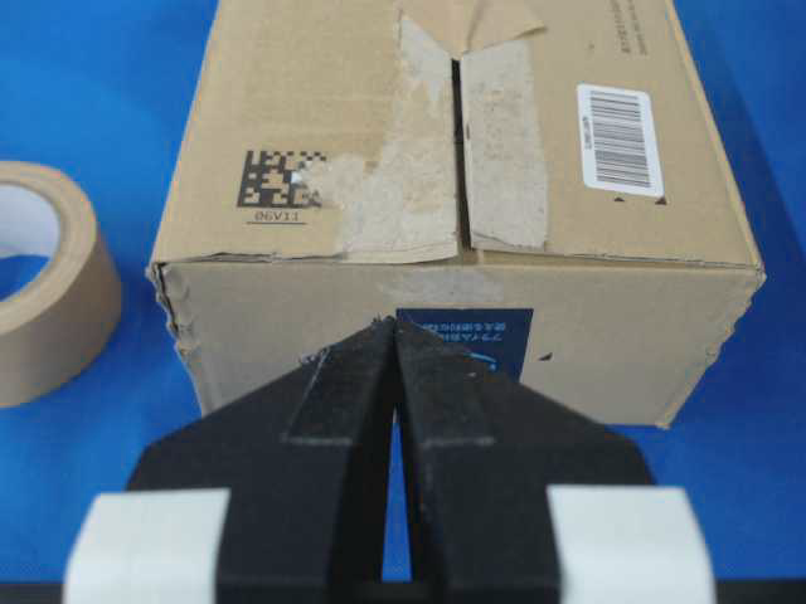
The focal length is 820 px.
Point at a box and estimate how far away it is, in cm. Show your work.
Position in the image: (499, 175)
Edges: (165, 212), (743, 212)
Span in pixels = 743 - 165 = 578 px
True span ~ 20.2 cm
Distance from the camera = focal length * true span / span in pixels = 820 * 20.2 / 578 = 28.7 cm
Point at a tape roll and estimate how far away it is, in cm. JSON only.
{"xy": [59, 320], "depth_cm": 33.2}
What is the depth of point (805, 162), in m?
0.47
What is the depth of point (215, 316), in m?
0.29
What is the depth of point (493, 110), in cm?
31.7
